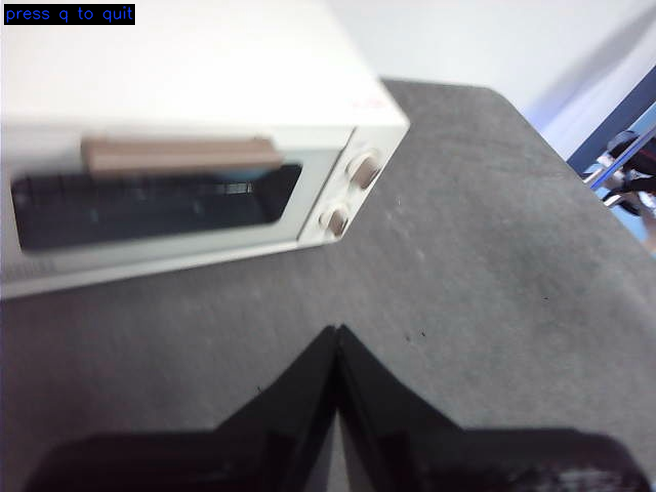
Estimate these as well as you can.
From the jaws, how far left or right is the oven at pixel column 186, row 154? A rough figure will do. left by 104 mm
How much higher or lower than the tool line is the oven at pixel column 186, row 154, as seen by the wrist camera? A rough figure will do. up by 18 mm
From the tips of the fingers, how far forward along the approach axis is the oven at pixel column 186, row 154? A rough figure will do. roughly 218 mm
